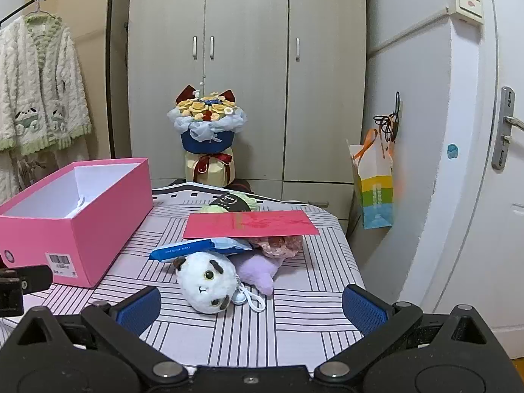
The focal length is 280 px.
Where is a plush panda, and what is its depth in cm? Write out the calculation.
Pixel: (206, 281)
Edges: (198, 252), (220, 312)
Apparent size = sqrt((220 - 198)**2 + (312 - 252)**2) = 64 px
Physical size ~ 7.3 cm
Depth = focal length * physical size / apparent size = 280 * 7.3 / 64 = 31.9 cm
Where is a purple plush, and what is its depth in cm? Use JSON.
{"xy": [257, 269], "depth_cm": 36.8}
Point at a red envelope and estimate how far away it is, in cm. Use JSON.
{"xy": [250, 224], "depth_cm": 38.5}
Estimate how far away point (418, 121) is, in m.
0.661
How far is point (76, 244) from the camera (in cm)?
30.5
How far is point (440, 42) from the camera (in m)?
0.471
